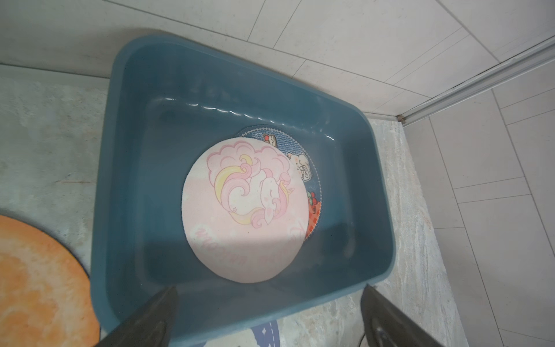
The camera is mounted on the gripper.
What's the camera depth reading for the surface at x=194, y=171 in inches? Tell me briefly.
Estimated at 9.0 inches.

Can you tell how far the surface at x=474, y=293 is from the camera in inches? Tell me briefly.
19.7 inches, roughly.

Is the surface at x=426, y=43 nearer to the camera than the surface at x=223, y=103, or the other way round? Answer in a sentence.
That's the surface at x=223, y=103.

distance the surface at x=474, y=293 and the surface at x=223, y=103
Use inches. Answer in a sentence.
The distance is about 29.1 inches.

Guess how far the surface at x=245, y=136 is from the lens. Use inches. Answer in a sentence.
It's roughly 10.6 inches from the lens.

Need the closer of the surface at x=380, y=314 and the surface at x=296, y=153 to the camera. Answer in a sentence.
It looks like the surface at x=380, y=314 is nearer.

